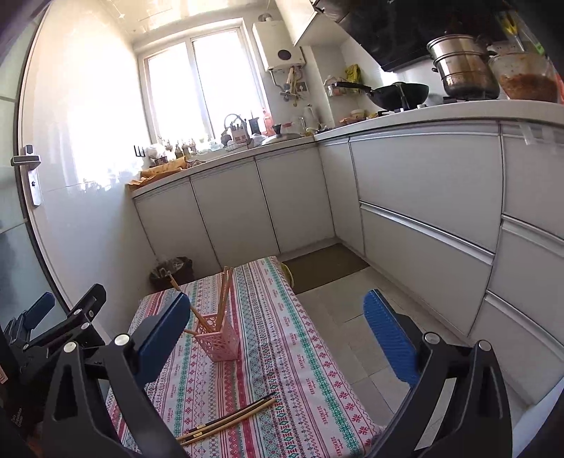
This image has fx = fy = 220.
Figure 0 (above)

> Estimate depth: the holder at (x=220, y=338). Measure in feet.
approx. 1.4 feet
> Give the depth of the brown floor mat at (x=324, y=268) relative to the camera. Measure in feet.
approx. 4.2 feet
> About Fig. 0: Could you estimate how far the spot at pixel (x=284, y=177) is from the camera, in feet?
approx. 4.2 feet
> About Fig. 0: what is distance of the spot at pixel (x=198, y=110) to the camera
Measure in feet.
approx. 5.3 feet
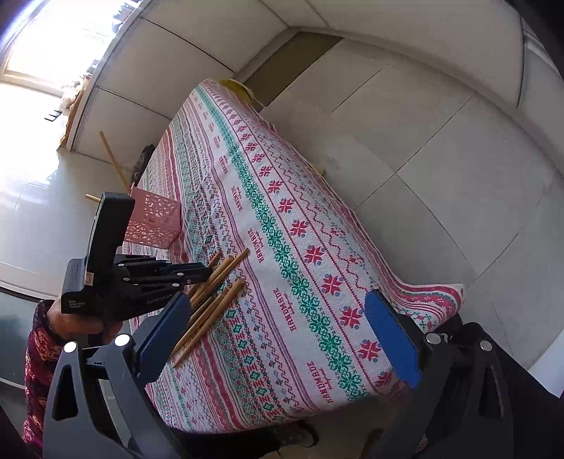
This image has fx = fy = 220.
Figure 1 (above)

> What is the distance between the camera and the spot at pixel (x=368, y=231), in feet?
approx. 1.5 feet
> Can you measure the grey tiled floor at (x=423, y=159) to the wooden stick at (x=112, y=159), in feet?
approx. 2.0 feet
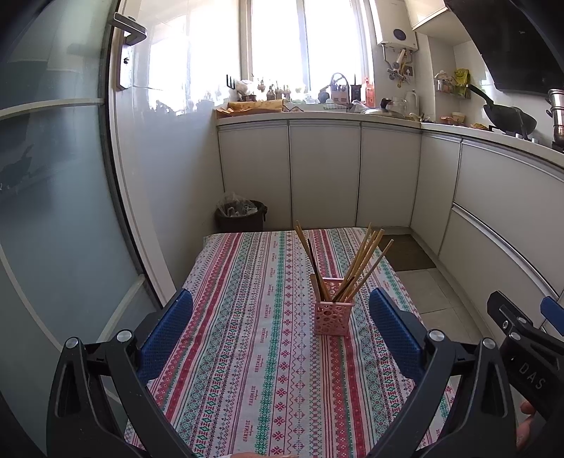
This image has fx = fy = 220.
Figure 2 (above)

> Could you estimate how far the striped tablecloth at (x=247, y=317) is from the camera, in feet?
approx. 1.5 feet
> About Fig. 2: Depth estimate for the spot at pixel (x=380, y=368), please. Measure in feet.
approx. 1.0 feet
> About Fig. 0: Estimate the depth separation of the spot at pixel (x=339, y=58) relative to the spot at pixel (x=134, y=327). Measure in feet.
approx. 2.2 feet
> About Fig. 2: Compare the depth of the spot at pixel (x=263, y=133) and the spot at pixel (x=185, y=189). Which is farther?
the spot at pixel (x=263, y=133)
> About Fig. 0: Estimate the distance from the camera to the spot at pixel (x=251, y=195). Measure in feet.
approx. 4.1 feet
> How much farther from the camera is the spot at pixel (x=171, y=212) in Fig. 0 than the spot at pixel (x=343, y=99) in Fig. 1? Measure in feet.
2.1 feet
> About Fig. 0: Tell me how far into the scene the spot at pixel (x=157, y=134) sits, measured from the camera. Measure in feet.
approx. 5.1 feet
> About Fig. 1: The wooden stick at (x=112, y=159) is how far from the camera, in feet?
approx. 0.8 feet
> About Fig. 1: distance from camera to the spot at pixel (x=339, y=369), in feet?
approx. 0.4 feet
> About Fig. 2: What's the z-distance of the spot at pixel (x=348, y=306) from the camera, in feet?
approx. 1.2 feet
